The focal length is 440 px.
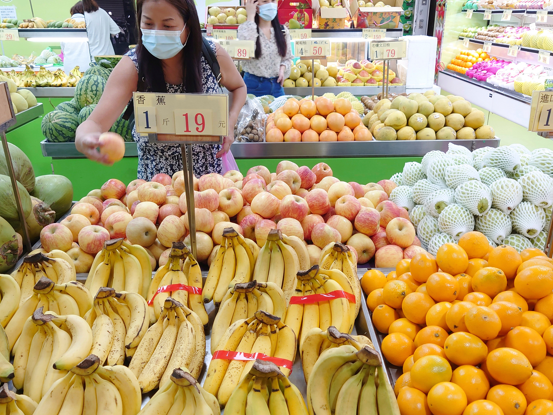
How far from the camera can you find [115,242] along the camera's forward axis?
4.97 feet

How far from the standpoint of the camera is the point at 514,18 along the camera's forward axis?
714 centimetres

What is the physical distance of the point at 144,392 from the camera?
44.7 inches

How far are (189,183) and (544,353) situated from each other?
1.14 m

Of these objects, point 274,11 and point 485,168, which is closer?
point 485,168

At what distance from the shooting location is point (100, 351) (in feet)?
3.82

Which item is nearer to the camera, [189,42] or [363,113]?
[189,42]

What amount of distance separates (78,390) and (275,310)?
554mm

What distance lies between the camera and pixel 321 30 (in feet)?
21.0

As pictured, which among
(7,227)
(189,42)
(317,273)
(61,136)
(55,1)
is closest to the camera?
(317,273)

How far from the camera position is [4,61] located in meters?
6.85

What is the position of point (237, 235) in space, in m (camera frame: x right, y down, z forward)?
(-0.14, 0.10, 1.59)

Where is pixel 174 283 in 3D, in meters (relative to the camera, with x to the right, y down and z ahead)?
(-0.33, 0.25, 1.45)

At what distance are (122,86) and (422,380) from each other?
1.97 metres

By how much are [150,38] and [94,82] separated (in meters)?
2.05

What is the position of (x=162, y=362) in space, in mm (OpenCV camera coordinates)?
(-304, 414, 1181)

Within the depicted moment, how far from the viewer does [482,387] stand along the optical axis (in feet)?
3.40

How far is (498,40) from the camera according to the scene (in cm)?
722

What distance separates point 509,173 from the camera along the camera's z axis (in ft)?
6.81

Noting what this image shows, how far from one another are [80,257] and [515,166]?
1.97 metres

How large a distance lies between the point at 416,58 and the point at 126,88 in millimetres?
5135

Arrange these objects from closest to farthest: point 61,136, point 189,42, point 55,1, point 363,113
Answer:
1. point 189,42
2. point 61,136
3. point 363,113
4. point 55,1
